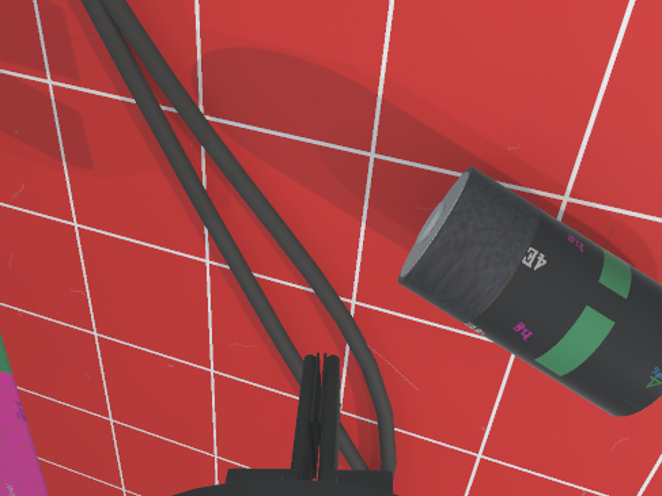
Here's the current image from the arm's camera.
I'd like the distance from the camera to the point at (223, 102). I need it in cm.
17.2 cm
Please report the distance between the lens and the battery located at (551, 296). I need it in cm.
13.4 cm
How far is the point at (435, 45) from where the picture was taken? I need it in cm.
14.5 cm
For the point at (139, 197) and the point at (643, 131), which is farther from the camera?
The point at (139, 197)
From the camera, how far is the point at (393, 102)? I need it in cm.
15.6 cm
How far is the point at (424, 99) from me, looking through this camera? I need it in cm.
15.3 cm
I'd like the distance from the camera to the point at (237, 8). I need it in cm.
15.7 cm
